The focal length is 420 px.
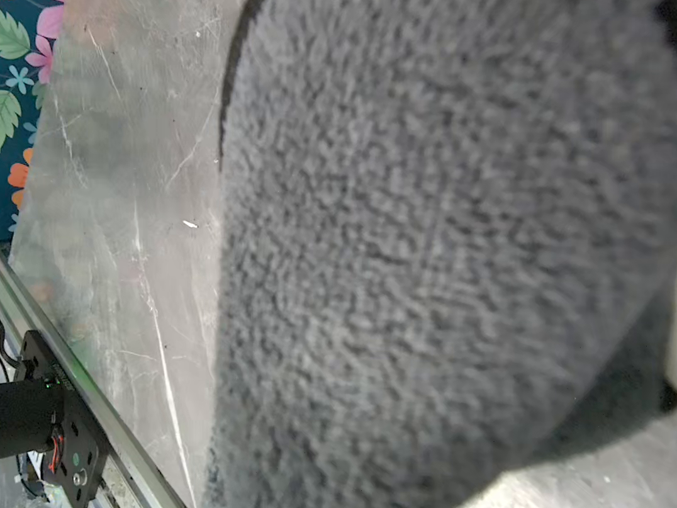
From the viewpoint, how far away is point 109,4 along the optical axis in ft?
1.360

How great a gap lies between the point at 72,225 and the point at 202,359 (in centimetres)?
25.0

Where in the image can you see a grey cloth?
[449, 235]

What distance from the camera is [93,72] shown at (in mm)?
424

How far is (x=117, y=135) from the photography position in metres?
0.386

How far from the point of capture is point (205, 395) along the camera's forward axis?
0.960ft

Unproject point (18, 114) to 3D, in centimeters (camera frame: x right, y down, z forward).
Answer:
(-45.1, -18.3, 54.1)

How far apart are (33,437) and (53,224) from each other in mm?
216

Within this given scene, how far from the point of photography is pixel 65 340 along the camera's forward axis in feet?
1.370

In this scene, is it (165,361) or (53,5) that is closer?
(165,361)

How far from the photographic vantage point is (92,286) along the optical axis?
393 mm

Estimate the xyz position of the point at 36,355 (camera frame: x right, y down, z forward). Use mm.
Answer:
(-331, 104, 429)

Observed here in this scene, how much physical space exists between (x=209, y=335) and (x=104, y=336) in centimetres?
15.0

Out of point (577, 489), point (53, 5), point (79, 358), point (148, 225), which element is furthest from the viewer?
point (53, 5)

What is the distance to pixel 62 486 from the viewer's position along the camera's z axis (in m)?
0.376

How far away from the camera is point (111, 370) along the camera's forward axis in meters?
0.365

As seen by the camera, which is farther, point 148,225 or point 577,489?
point 148,225

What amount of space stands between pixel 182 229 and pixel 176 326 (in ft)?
0.231
